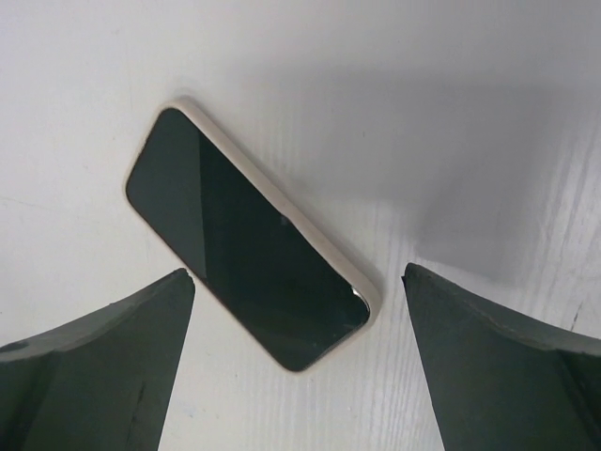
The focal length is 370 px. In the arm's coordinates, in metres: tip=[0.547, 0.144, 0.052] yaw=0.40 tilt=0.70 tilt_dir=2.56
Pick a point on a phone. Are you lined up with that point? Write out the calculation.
Phone: at (249, 236)
Going straight down, the gripper lands at: (323, 251)
Gap right in the picture ≈ -0.040 m
Gap up in the picture ≈ 0.002 m
Picture right, in the arm's axes = (cos(yaw), sin(yaw)) = (cos(0.40), sin(0.40)) = (0.921, 0.389)
Picture up, in the arm's axes = (-sin(yaw), cos(yaw)) = (-0.389, 0.921)
Move = gap right × picture right + gap up × picture up = -0.040 × (0.921, 0.389) + 0.002 × (-0.389, 0.921) = (-0.038, -0.014) m
Target = tip + move = (0.547, 0.144) + (-0.038, -0.014) = (0.509, 0.130) m
Length of the move = √((-0.038)² + (-0.014)²) = 0.040 m
Lined up (within 0.02 m)? 0.040 ≥ 0.02, so no
